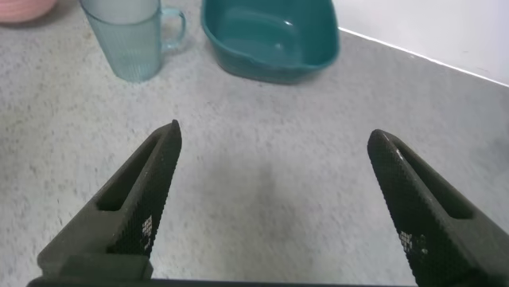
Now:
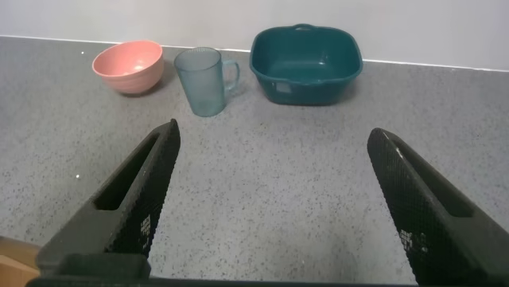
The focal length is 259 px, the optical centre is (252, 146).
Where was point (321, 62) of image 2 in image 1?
[288, 22]
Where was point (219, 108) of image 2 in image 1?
[152, 72]
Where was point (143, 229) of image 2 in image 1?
on the gripper
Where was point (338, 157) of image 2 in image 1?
[296, 158]
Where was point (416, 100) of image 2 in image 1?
[376, 90]
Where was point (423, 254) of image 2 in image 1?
on the gripper
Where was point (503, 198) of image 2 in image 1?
hidden
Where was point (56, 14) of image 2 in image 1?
out of view
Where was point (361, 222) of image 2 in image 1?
[313, 239]
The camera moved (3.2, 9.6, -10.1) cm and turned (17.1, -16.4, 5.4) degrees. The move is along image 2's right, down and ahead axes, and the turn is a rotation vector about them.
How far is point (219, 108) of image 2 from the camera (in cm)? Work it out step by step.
Match in image 1: (152, 72)
Lens distortion: small
Corrected for the turn = (152, 72) rotated by (-17.1, 16.4, -5.4) degrees = (231, 159)
Shift in y = 159 - 108 = 51 px
Pixels from centre = 159 - 146 = 13 px
Depth = (focal length * move down - pixels from centre * move ahead) / shift = (259 * 9.6 - 13 * (-10.1)) / 51 = (2486.4 - (-131.3)) / 51 = 2617.7 / 51 = 51.3 cm
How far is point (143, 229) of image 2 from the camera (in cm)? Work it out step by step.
Match in image 1: it moves with the camera, so can't triangulate
Depth by eye ~ 8.3 cm
